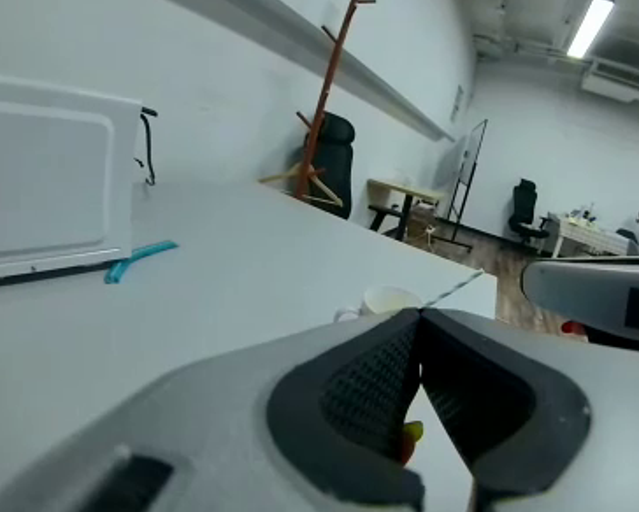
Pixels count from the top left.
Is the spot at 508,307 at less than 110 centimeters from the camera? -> No.
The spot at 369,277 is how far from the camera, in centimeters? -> Depth: 59.3 centimeters.
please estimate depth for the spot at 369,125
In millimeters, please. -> The spot at 369,125 sits about 1895 millimeters away.
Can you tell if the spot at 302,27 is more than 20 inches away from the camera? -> Yes.
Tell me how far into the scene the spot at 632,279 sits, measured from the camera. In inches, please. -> Looks like 2.4 inches.
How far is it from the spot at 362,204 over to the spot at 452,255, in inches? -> ~54.4 inches
